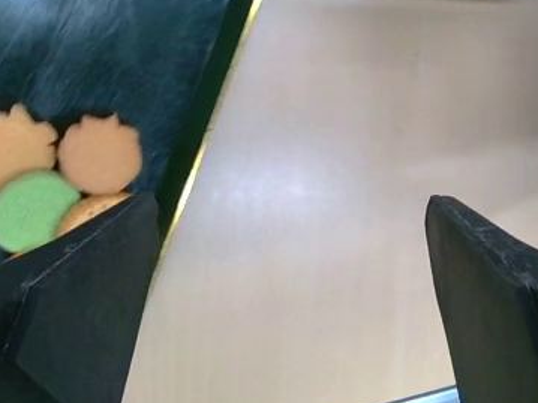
1. Where would you grab the orange cookie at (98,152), its left or right side, to pull it in toward the middle of the image?
right
2. If I poke the orange cookie on its right side, will it slide toward the centre of the photo?
no
